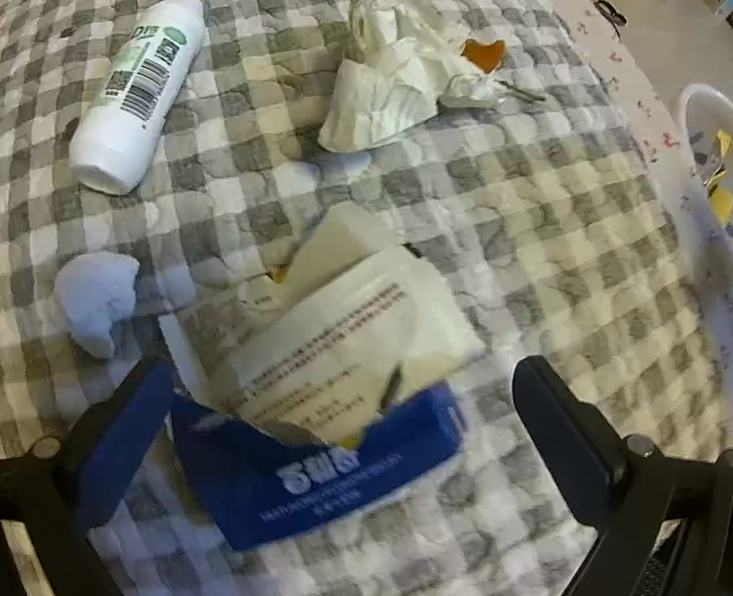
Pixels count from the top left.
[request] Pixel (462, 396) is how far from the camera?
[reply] approx. 6.4 in
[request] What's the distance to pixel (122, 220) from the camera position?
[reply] approx. 6.0 in
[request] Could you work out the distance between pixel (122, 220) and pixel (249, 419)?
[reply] approx. 4.1 in
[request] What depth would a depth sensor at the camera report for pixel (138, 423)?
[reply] approx. 3.3 in
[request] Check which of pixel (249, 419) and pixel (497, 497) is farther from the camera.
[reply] pixel (497, 497)
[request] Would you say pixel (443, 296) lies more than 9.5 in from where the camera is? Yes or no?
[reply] no
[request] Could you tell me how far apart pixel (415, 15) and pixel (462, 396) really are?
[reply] approx. 6.3 in
